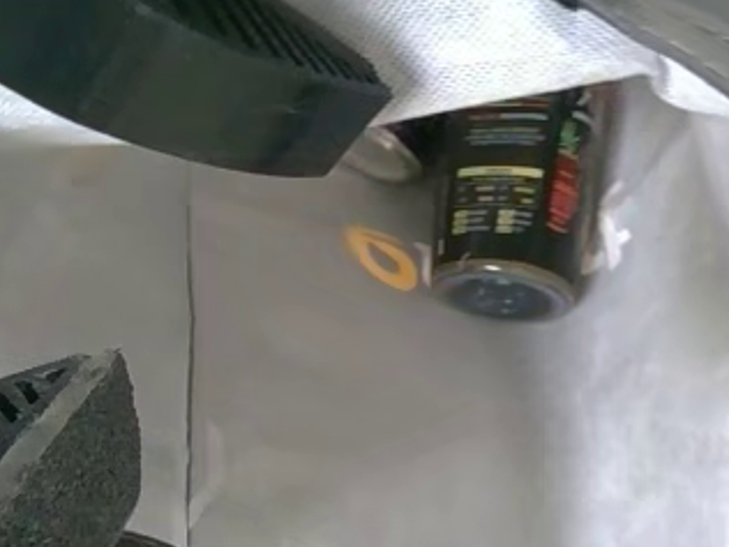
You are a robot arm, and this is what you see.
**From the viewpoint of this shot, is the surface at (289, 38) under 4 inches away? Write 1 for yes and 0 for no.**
0

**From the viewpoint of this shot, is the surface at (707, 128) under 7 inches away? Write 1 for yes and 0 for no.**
0

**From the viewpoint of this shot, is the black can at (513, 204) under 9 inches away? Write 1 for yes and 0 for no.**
0

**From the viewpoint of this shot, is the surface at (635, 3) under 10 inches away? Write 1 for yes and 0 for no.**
1

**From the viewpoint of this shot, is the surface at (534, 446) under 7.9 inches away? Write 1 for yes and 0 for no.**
0

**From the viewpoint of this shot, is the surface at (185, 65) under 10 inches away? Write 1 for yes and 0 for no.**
1

